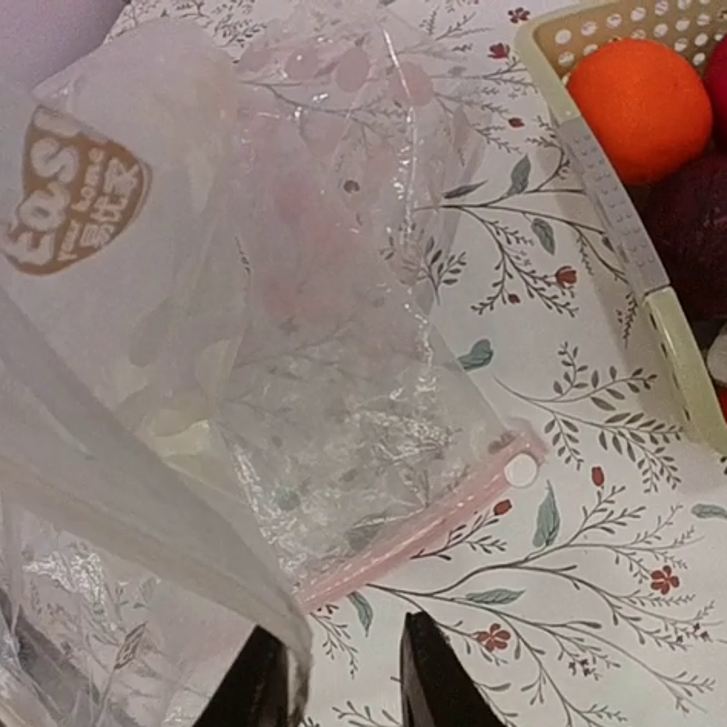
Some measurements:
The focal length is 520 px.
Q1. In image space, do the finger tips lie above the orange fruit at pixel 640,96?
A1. no

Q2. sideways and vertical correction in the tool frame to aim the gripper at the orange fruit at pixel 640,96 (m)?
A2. 0.132 right and 0.117 up

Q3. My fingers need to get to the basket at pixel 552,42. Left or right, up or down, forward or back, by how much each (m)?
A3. 0.104 right, 0.142 up and 0.190 forward

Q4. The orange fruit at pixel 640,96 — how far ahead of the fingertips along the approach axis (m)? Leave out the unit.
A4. 0.153

